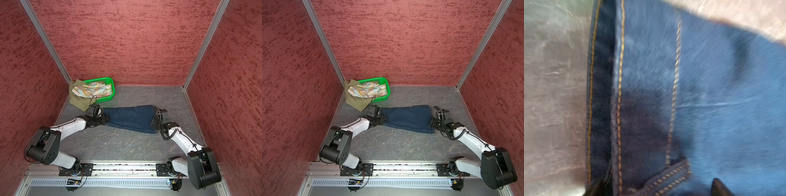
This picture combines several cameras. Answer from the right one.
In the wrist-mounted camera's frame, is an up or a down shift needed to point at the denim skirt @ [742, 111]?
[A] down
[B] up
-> [B]
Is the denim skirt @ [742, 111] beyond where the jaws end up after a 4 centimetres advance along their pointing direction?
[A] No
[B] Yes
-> [B]
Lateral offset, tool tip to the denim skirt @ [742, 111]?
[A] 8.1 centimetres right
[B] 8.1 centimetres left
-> [A]
